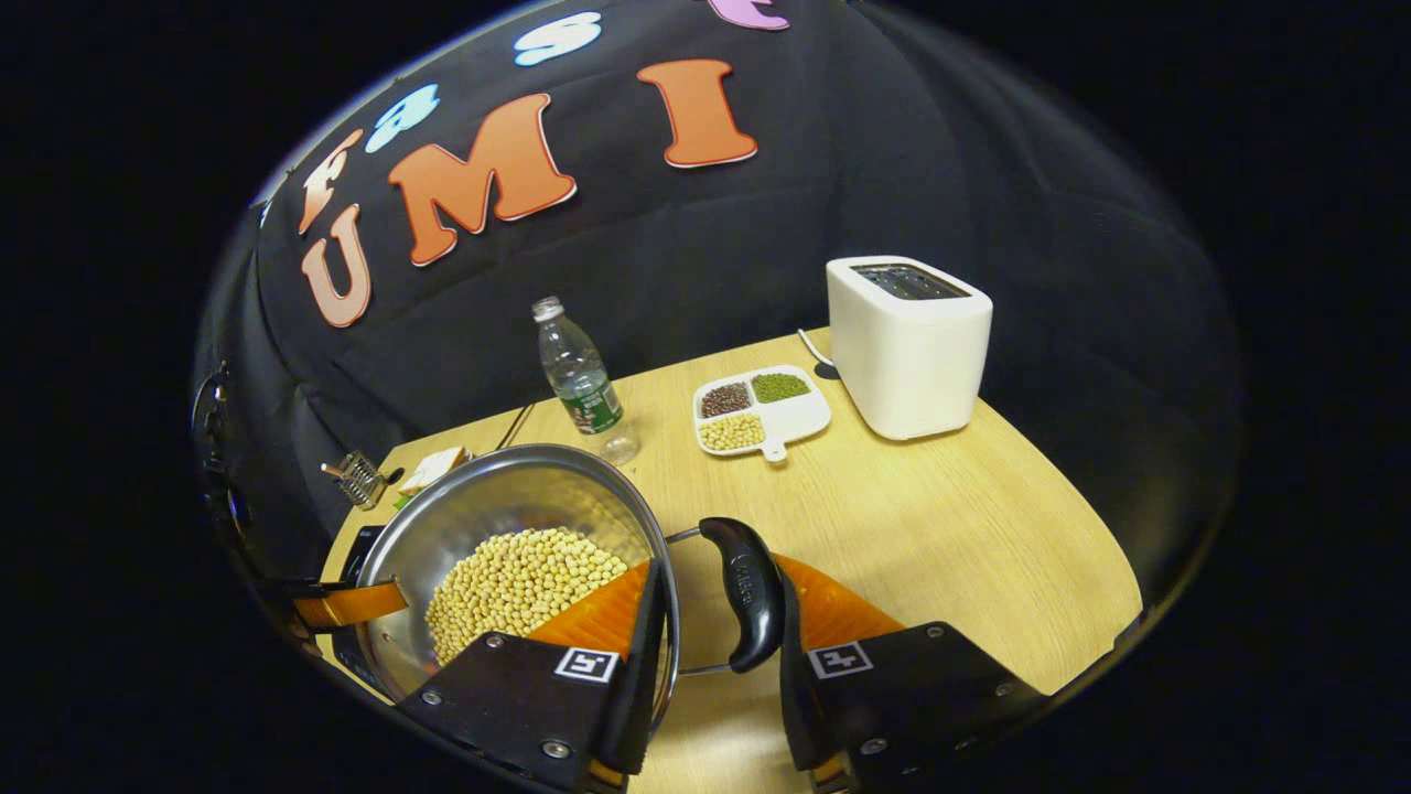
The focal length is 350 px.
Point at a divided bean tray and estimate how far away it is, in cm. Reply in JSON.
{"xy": [761, 403], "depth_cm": 42.0}
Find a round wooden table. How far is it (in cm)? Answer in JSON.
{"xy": [938, 530], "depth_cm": 23.2}
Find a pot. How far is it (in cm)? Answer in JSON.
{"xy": [496, 507], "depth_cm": 21.5}
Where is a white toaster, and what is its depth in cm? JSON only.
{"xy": [909, 342], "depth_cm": 25.7}
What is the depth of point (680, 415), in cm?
46.3
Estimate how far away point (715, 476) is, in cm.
35.4
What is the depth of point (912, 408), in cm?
29.8
